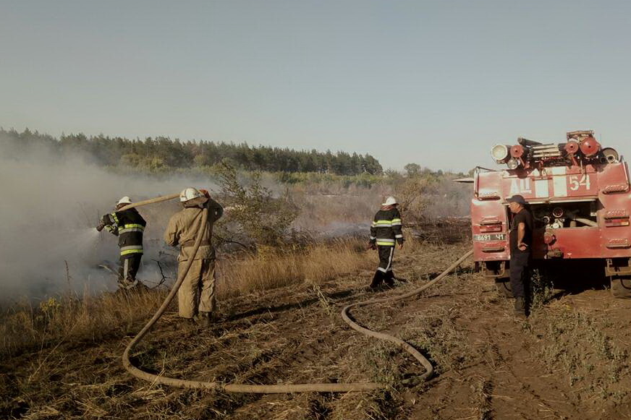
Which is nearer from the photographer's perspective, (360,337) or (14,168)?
(360,337)

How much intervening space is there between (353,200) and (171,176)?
9.11 metres

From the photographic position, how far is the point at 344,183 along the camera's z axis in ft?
114

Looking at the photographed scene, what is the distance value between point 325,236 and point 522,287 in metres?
10.2

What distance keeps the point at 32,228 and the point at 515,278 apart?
12.9 meters

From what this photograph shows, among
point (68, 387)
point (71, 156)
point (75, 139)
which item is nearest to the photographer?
point (68, 387)

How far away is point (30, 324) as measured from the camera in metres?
6.38

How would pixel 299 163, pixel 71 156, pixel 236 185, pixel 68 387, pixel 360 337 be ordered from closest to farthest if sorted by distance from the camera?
pixel 68 387
pixel 360 337
pixel 236 185
pixel 71 156
pixel 299 163

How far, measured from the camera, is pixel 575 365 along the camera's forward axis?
4.76 meters

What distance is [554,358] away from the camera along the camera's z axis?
4992mm

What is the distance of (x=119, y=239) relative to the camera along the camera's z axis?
8839 mm

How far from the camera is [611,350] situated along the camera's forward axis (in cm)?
509

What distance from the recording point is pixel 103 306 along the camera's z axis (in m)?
7.47

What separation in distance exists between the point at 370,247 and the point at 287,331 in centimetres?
350

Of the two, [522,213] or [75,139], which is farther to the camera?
[75,139]

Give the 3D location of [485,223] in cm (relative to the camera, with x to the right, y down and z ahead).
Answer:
(275, 21, 783)

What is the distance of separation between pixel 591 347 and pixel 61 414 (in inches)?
204

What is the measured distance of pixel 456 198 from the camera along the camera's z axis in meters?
32.1

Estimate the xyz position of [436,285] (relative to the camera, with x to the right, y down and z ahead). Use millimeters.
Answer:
(2480, 1541, 9921)

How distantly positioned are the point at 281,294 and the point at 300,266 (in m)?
2.18

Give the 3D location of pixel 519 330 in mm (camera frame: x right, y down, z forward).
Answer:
(2684, 1587, 6367)

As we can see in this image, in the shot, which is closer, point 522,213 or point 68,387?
point 68,387

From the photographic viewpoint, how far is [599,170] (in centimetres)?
755
